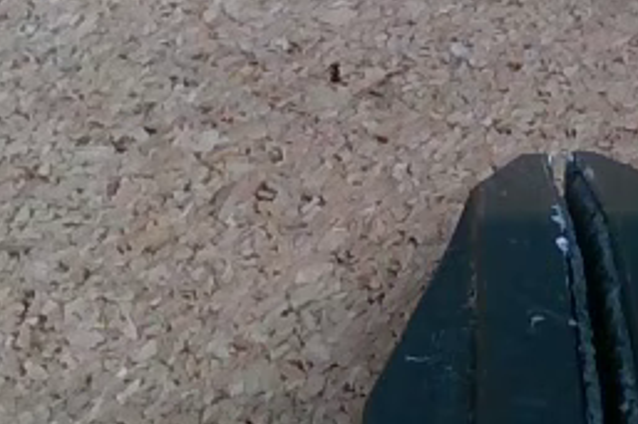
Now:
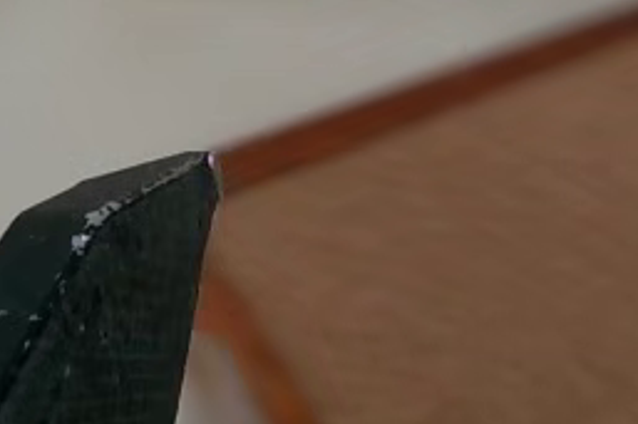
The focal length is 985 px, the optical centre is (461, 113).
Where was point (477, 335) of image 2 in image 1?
out of view
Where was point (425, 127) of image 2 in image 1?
out of view
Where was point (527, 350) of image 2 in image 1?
out of view
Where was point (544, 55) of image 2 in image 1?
out of view
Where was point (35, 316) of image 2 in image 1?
on the gripper
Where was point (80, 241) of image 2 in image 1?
on the gripper
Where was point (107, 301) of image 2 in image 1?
on the gripper
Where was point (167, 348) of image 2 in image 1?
on the gripper
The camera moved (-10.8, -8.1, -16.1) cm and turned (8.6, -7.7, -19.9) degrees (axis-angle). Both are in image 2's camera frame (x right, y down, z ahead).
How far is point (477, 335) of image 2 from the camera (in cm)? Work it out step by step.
In image 1: out of view, so can't triangulate
Estimated depth ~ 28.4 cm
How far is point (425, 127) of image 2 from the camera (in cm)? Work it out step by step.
In image 1: out of view, so can't triangulate
Estimated depth ~ 34.0 cm
